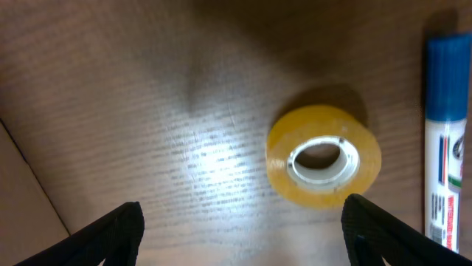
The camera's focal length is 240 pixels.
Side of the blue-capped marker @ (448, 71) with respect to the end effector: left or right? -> right
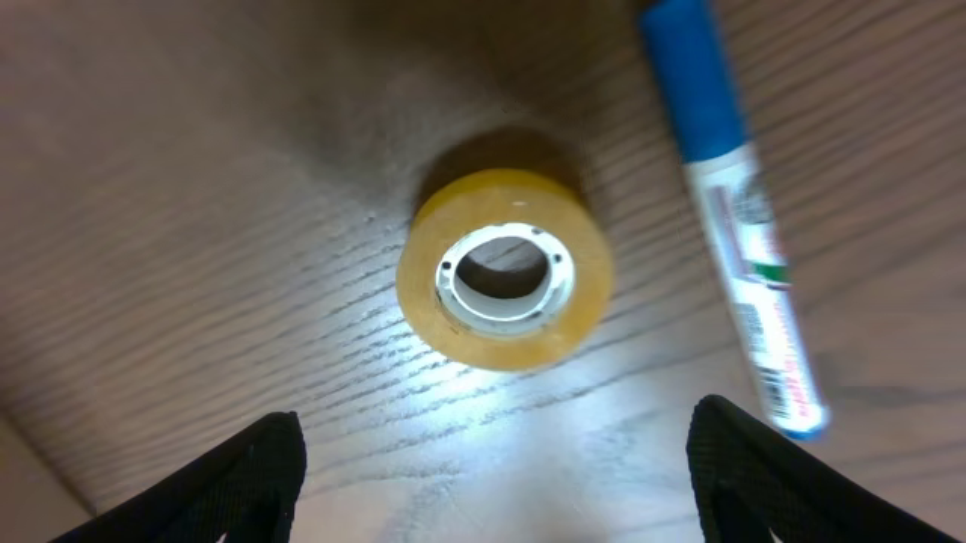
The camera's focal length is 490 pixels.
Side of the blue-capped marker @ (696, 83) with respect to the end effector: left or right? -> right
